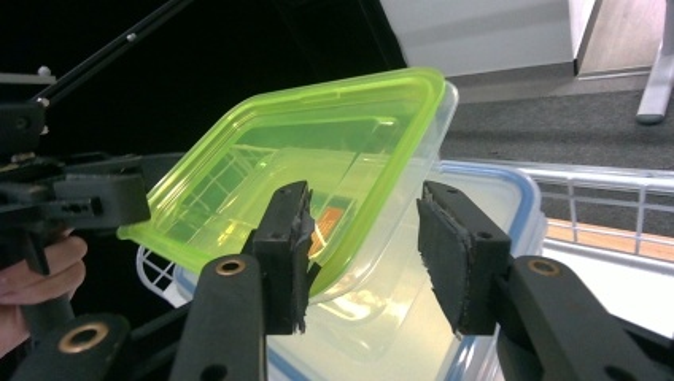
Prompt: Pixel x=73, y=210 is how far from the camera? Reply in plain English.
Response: The z-distance from the camera to pixel x=73, y=210 is 16.3 cm.

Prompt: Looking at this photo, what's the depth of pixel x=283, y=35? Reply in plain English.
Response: The z-distance from the camera to pixel x=283, y=35 is 131.6 cm.

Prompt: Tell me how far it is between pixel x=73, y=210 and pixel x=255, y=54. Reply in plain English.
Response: A straight line from pixel x=73, y=210 to pixel x=255, y=54 would be 120.0 cm long.

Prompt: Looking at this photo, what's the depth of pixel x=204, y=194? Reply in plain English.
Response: The camera is separated from pixel x=204, y=194 by 26.1 cm.

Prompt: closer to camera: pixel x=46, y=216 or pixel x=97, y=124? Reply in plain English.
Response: Depth-wise, of pixel x=46, y=216 and pixel x=97, y=124, the nearer is pixel x=46, y=216.

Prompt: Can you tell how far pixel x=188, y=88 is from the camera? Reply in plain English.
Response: Pixel x=188, y=88 sits 108.8 cm from the camera.

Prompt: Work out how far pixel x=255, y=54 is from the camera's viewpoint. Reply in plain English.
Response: The estimated depth of pixel x=255, y=54 from the camera is 124.2 cm.

